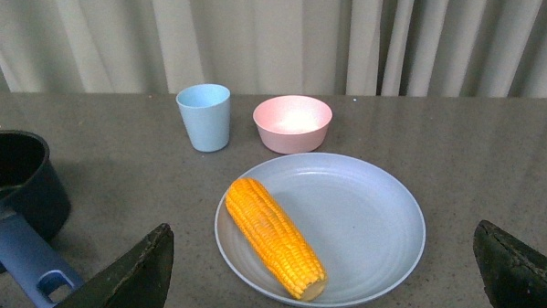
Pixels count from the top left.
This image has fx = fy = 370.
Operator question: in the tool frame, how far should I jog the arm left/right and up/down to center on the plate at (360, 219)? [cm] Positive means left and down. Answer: [-7.0, 21.3]
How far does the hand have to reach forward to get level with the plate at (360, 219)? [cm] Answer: 25.2
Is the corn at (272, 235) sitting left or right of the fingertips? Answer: left
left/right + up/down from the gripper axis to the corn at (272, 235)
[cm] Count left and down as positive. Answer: [2.7, 17.3]
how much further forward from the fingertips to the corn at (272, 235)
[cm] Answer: 18.3
